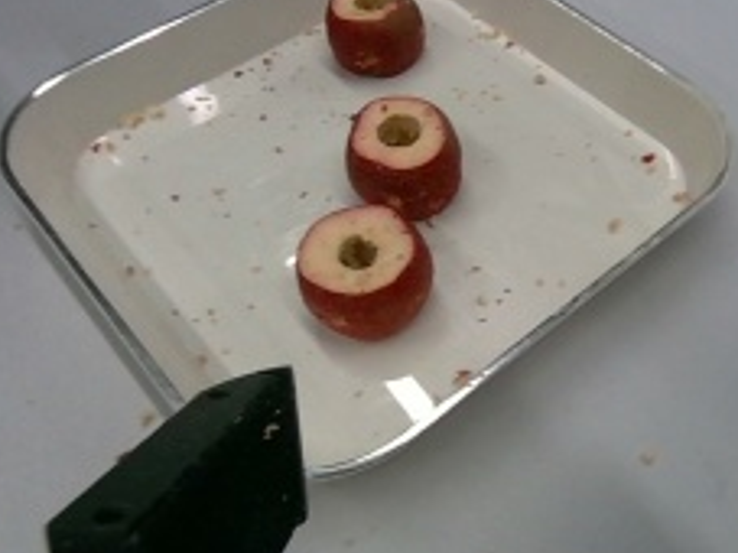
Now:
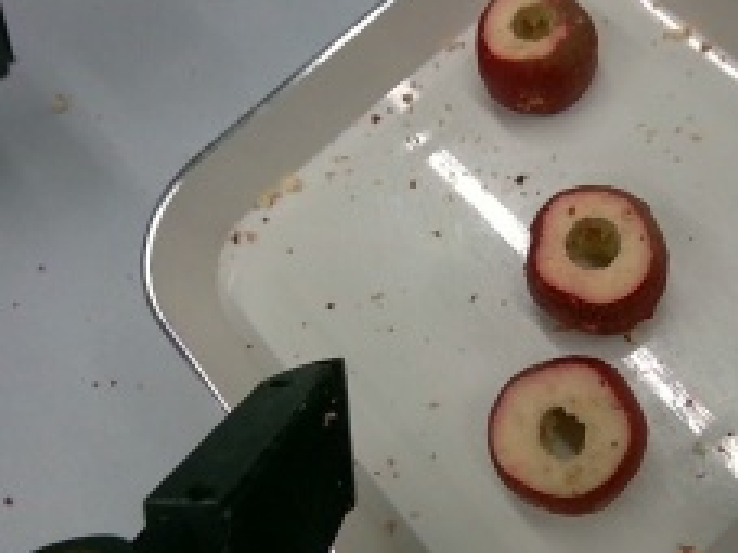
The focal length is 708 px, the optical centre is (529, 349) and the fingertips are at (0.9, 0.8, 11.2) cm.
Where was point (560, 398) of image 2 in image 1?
[359, 228]
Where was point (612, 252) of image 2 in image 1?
[414, 137]
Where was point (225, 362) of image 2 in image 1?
[69, 236]
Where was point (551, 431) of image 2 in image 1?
[349, 256]
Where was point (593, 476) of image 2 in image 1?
[380, 279]
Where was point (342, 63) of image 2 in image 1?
[214, 22]
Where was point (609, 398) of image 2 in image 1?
[400, 226]
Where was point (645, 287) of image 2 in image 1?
[439, 161]
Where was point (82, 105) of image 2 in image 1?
out of view
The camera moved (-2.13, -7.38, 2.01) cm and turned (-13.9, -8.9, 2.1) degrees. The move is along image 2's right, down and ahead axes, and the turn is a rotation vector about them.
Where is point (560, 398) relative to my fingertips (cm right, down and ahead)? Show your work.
In image 1: (359, 228)
Lens distortion: small
With the camera's turn undone = (359, 228) rotated by (13.9, 8.9, -2.1) degrees = (457, 50)
Shift in y = 50 − 398 = -348 px
Pixels from centre = 50 − 349 = -299 px
Depth = (focal length × move down − pixels from centre × move ahead) / shift = (708 × (-7.38) − (-299) × 2.01) / (-348) = (-5225.04 − (-600.99)) / (-348) = -4624.05 / (-348) = 13.3 cm
Right of the camera = (x − centre x) × depth / focal length = (560 − 529) × 13.3 / 708 = 0.6 cm
Down from the camera = (y − centre y) × depth / focal length = (398 − 349) × 13.3 / 708 = 0.9 cm
Offset = (right, down, depth) − fingertips = (0.6, 0.9, 13.3) − (0.9, 0.8, 11.2) = (-0.3, 0.1, 2.1) cm
Between the fingers? no
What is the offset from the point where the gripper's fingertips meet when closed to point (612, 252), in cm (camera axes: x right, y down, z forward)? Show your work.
In image 1: (414, 137)
Lens distortion: small
With the camera's turn undone = (414, 137) rotated by (13.9, 8.9, -2.1) degrees = (507, -61)
Shift in y = -61 − 252 = -313 px
Pixels from centre = -61 − 349 = -410 px
Depth = (focal length × move down − pixels from centre × move ahead) / shift = (708 × (-7.38) − (-410) × 2.01) / (-313) = (-5225.04 − (-824.1)) / (-313) = -4400.94 / (-313) = 14.1 cm
Right of the camera = (x − centre x) × depth / focal length = (612 − 529) × 14.1 / 708 = 1.7 cm
Down from the camera = (y − centre y) × depth / focal length = (252 − 349) × 14.1 / 708 = -1.9 cm
Offset = (right, down, depth) − fingertips = (1.7, -1.9, 14.1) − (0.9, 0.8, 11.2) = (0.8, -2.7, 2.9) cm
Between the fingers? no
